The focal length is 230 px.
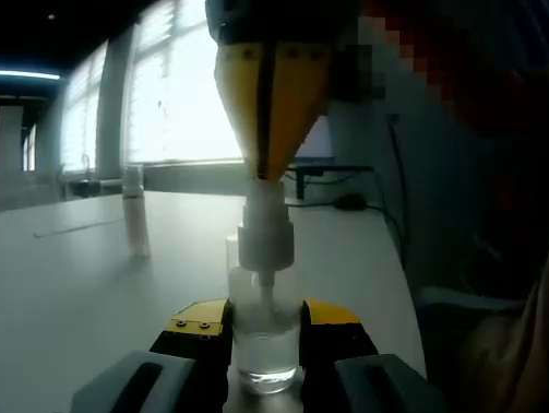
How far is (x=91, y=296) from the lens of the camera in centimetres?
17.1

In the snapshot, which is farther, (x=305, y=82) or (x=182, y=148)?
(x=182, y=148)

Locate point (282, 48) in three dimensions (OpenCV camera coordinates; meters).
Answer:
(0.004, -0.063, 0.077)

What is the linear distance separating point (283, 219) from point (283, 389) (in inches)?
3.99

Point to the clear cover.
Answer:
(134, 213)

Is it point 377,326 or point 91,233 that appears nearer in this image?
point 377,326

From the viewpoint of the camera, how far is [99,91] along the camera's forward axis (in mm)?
2032

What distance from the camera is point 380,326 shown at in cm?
16.1

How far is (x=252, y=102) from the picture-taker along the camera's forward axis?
0.271 ft

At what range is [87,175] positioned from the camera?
220.6 cm

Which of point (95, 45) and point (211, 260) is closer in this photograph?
point (211, 260)

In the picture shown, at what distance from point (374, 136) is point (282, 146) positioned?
1199 mm

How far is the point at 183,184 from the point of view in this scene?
1.75m

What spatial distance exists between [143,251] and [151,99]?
202.7 cm

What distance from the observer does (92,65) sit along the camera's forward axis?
216.8 cm

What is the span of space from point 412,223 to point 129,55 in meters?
3.02

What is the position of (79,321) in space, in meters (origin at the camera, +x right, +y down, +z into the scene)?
(-0.166, 0.103, 0.127)

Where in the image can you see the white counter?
(44,297)

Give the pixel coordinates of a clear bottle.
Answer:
(264, 330)

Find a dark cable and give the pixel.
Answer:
(348, 203)

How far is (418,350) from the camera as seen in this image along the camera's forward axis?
122 millimetres
